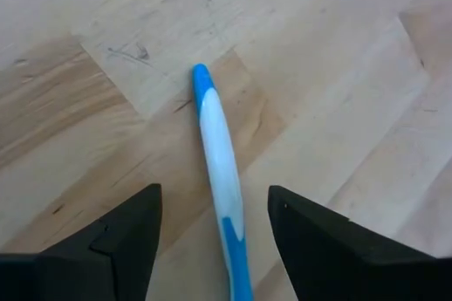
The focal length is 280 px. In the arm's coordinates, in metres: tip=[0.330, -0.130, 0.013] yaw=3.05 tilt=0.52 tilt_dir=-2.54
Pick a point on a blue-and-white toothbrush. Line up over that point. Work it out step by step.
Blue-and-white toothbrush: pixel (216, 140)
Where the gripper would land: (213, 195)
Gap right in the image ≈ 0.001 m
Gap up in the image ≈ 0.022 m
Image right, in the arm's axes = (cos(yaw), sin(yaw)) = (cos(3.05), sin(3.05)) = (-0.996, 0.091)
Image up, in the arm's axes = (-sin(yaw), cos(yaw)) = (-0.091, -0.996)
Move = gap right · image right + gap up · image up = 0.001 · (-0.996, 0.091) + 0.022 · (-0.091, -0.996) = (-0.003, -0.022) m
Target = tip + move = (0.330, -0.130) + (-0.003, -0.022) = (0.327, -0.152) m
Distance to move = √((-0.003)² + (-0.022)²) = 0.022 m
Lined up already (within 0.02 m)? 0.022 ≥ 0.02, so no
